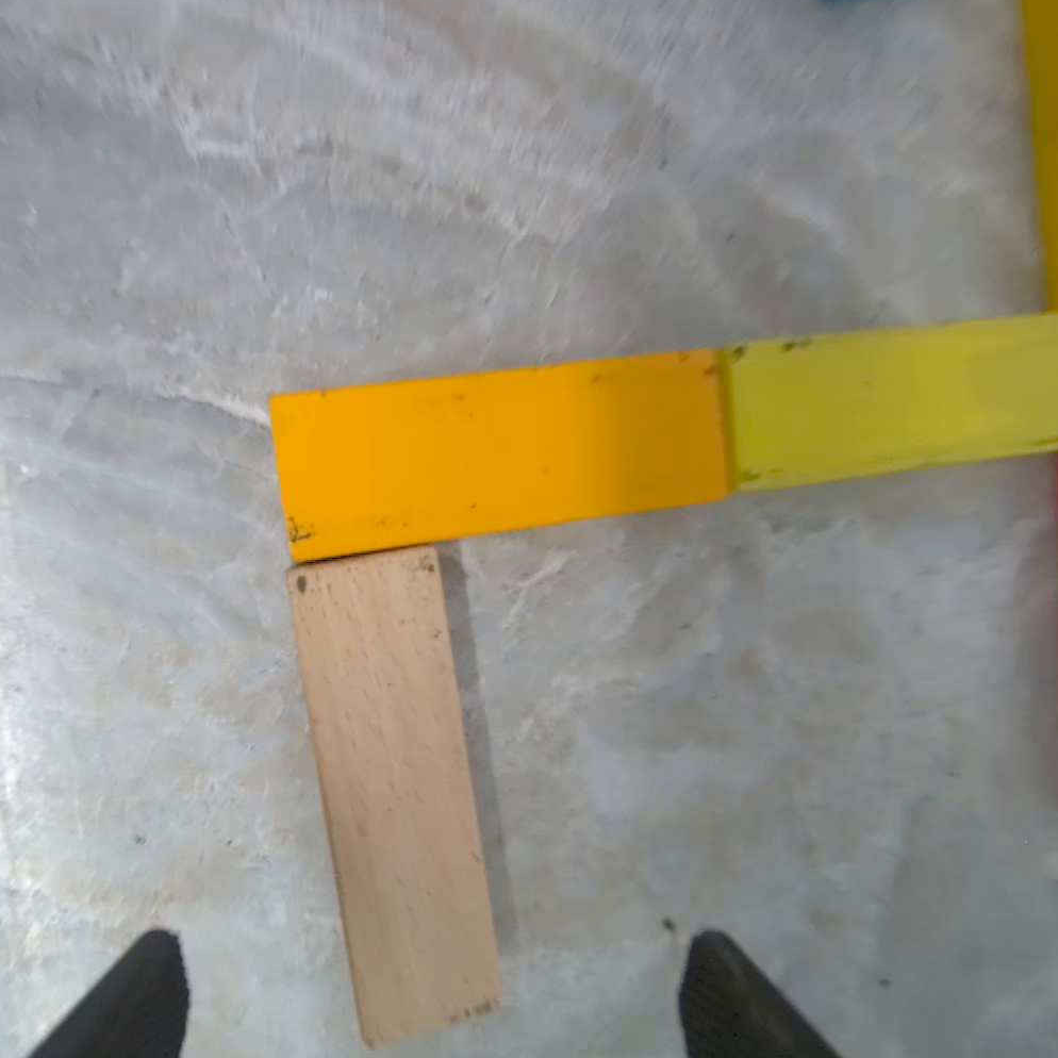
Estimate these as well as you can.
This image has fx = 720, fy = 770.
### What's the physical length of the wood block seen at 368,601, in inches? Answer in a sentence.
From one end to the other, the wood block seen at 368,601 is roughly 3.5 in.

### Can you estimate how wide the wood block seen at 368,601 actually is, in inches? Answer in a sentence.
The wood block seen at 368,601 measures 1.1 in across.

### Distance from the wood block seen at 368,601 to the yellow block seen at 843,407, in inches? Reply in plain English.
Straight-line distance, the yellow block seen at 843,407 to the wood block seen at 368,601: 4.2 in.

